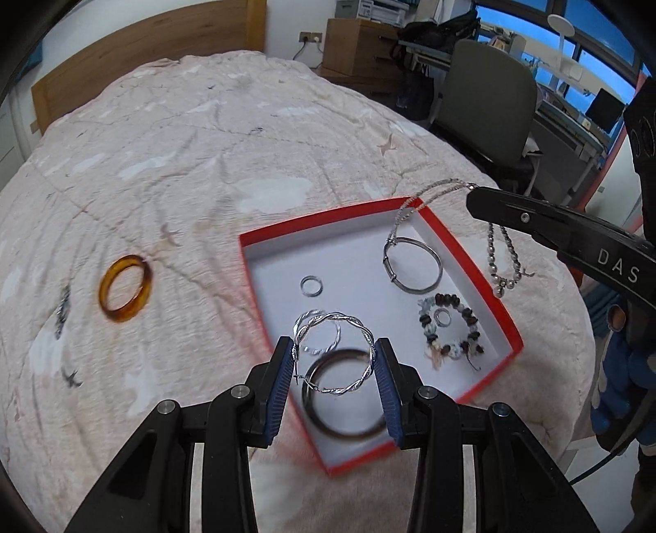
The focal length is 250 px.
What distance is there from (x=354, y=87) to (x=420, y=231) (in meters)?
1.521

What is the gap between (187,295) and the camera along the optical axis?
0.207 meters

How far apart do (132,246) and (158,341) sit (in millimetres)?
134

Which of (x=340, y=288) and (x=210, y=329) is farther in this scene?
(x=340, y=288)

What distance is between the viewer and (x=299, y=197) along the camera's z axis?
0.299 metres

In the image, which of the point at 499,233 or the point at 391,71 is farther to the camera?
the point at 391,71

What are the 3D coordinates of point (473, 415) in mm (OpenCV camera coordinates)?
(46, 45, 65)

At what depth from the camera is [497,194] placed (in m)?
0.101

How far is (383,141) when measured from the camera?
0.408m

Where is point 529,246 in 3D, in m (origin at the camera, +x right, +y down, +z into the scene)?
(0.299, -0.050, 0.298)

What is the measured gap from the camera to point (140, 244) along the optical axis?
23.0 cm

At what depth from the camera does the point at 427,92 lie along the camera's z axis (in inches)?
47.92

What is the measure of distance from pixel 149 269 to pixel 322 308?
0.608 feet

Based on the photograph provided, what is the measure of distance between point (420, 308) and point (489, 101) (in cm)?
91.4

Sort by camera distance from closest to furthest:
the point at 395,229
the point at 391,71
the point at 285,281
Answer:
1. the point at 285,281
2. the point at 395,229
3. the point at 391,71

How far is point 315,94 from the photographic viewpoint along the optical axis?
1.849 ft

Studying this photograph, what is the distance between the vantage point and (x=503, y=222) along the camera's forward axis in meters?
0.102
